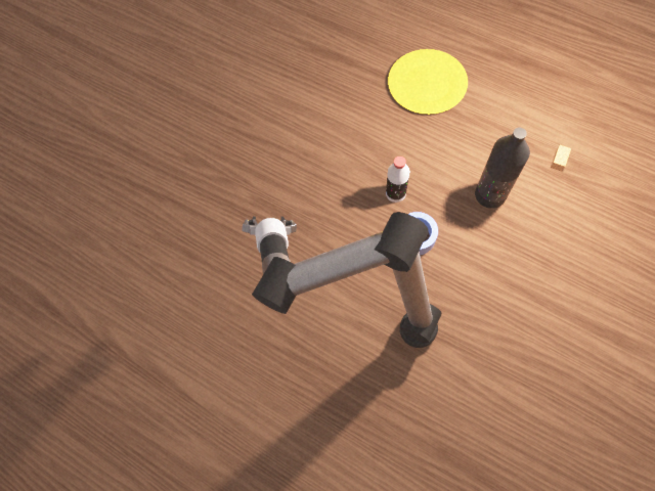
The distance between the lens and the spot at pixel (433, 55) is 1.73 meters.
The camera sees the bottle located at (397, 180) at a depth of 1.45 meters.
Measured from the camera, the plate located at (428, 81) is 1.70 meters away.
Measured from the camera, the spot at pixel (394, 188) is 1.49 meters away.
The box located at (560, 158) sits 1.55 meters from the camera.
